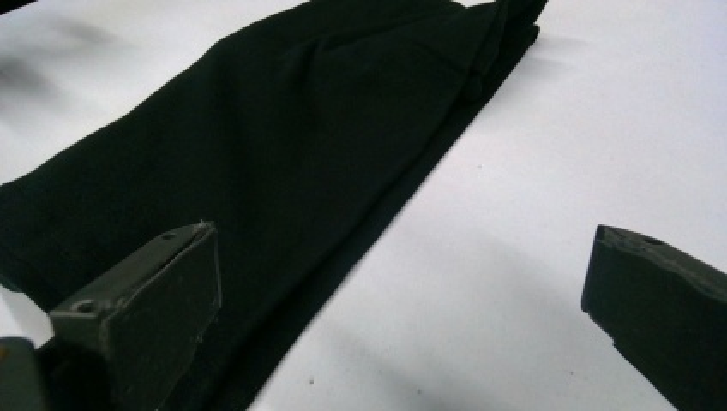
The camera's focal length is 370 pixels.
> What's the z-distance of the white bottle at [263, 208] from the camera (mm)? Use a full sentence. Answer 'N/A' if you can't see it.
N/A
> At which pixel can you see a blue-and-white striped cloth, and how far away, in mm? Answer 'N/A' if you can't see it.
N/A
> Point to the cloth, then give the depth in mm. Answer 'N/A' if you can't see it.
[258, 154], 210 mm
